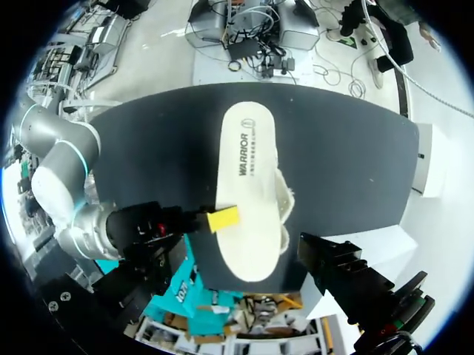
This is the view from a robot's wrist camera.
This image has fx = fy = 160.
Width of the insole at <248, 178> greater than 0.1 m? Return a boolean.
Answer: false
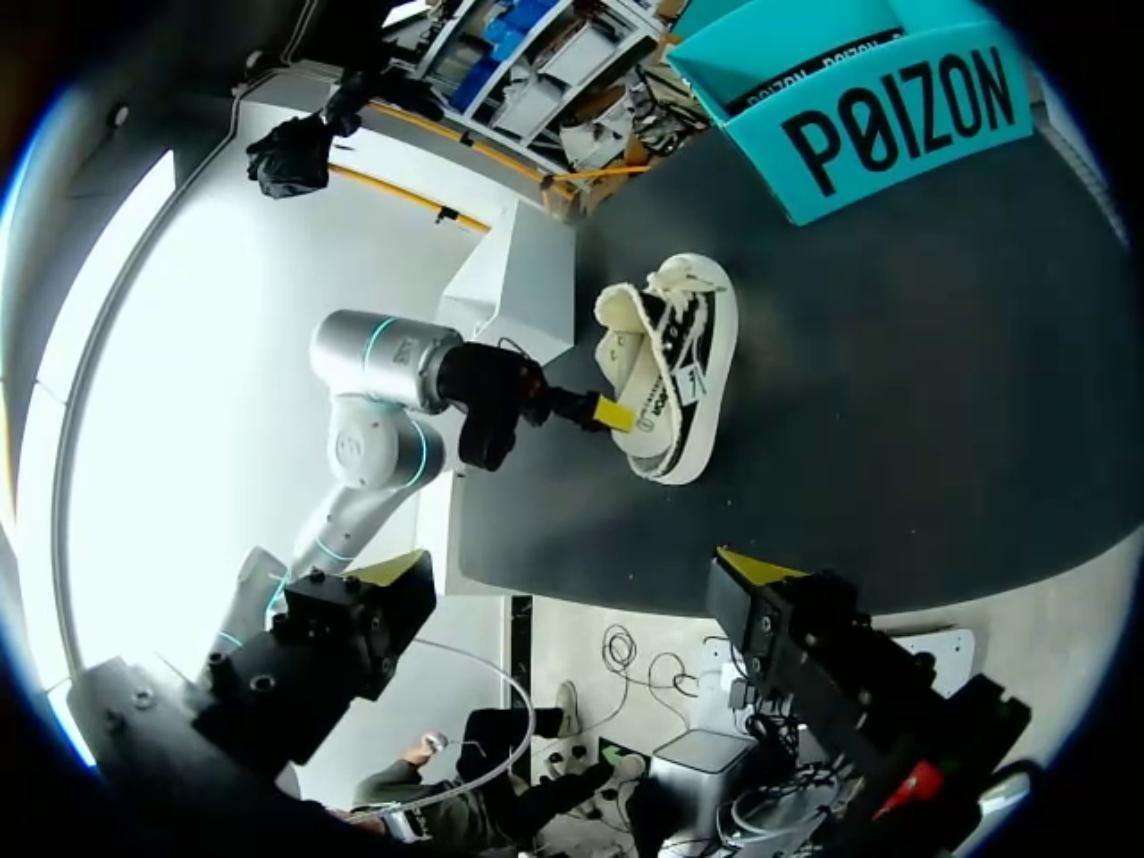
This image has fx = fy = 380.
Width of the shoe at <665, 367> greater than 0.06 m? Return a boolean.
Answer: true
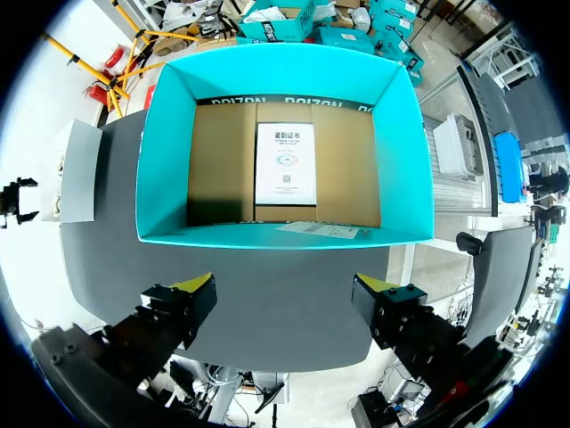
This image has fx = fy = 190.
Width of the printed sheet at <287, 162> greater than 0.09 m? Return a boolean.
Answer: true
